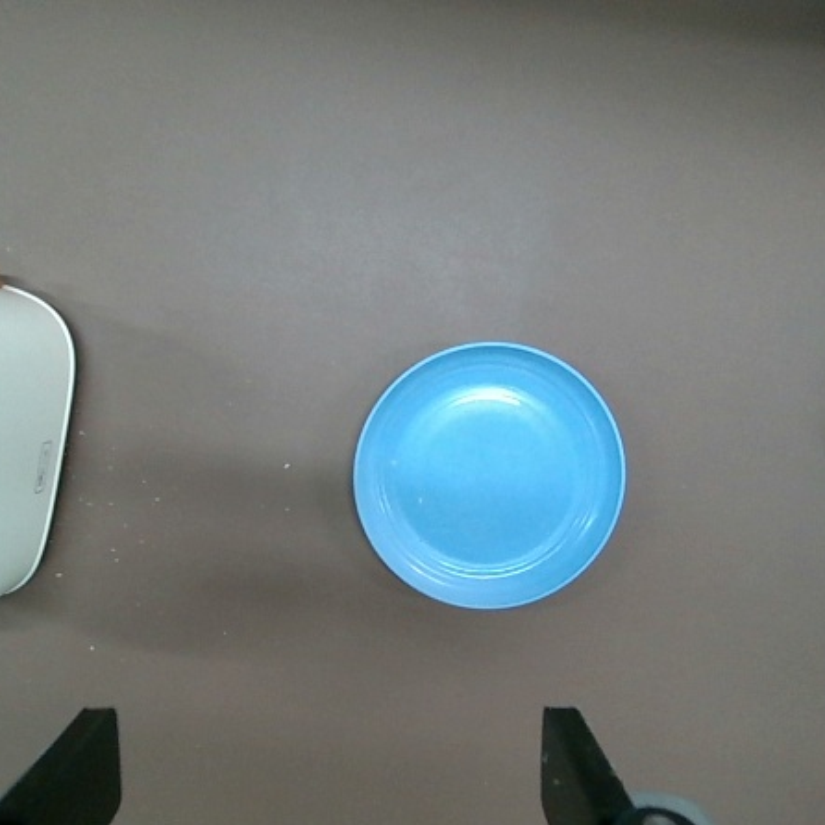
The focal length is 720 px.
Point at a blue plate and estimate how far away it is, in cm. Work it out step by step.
Position in the image: (489, 454)
Opposite edges: (354, 475), (624, 475)
Apparent size = 624 - 354 = 270 px
Real size: about 19.9 cm
Depth = focal length * real size / apparent size = 720 * 19.9 / 270 = 53.1 cm
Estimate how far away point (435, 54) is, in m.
0.507
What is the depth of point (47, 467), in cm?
50.8
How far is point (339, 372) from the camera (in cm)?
53.6
